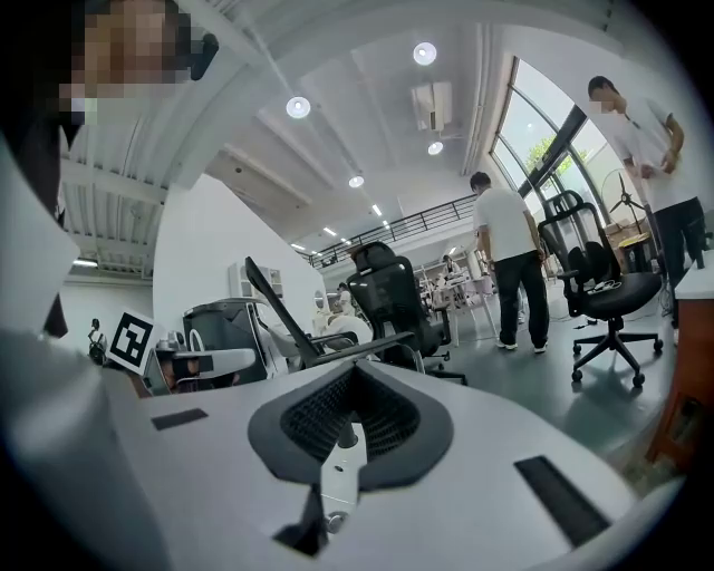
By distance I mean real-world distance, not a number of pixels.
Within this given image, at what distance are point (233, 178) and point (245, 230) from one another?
3631 mm

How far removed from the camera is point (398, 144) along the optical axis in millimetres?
4512

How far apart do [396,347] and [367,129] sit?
5868 millimetres

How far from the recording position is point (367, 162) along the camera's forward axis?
532.0cm

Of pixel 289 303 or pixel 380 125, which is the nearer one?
pixel 289 303

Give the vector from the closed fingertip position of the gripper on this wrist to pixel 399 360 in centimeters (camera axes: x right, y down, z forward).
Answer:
(27.0, 43.1, 85.5)

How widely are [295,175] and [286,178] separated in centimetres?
36.6

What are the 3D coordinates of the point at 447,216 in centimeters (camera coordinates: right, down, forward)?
(301.9, -215.6, 501.7)

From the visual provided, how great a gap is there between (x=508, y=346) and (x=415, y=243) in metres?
4.493

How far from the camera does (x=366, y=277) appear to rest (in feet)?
3.445

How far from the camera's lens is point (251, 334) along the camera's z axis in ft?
3.951

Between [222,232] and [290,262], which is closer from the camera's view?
[222,232]

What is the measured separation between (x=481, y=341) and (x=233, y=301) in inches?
99.42

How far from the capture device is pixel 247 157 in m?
4.034

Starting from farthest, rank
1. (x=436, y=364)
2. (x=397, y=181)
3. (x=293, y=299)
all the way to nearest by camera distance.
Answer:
(x=397, y=181)
(x=293, y=299)
(x=436, y=364)

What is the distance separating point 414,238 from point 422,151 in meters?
3.065

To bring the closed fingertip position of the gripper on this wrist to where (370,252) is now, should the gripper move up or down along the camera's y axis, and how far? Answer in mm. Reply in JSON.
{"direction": "up", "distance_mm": 233}

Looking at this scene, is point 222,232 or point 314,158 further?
point 314,158

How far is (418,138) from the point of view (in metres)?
4.181

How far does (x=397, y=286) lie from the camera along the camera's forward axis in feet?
3.173

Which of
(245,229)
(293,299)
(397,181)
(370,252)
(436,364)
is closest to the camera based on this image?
(370,252)

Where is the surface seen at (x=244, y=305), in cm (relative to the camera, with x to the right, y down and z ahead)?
(-91.6, 19.1, 123.0)

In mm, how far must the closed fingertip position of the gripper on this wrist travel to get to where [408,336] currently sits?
459

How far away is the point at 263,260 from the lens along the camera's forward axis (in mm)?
3110

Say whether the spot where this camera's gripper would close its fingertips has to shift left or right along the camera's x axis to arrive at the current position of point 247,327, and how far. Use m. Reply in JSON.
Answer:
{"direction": "left", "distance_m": 0.866}

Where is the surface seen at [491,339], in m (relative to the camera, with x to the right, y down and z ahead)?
(1.544, 0.665, 1.584)

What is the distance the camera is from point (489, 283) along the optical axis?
1593 mm
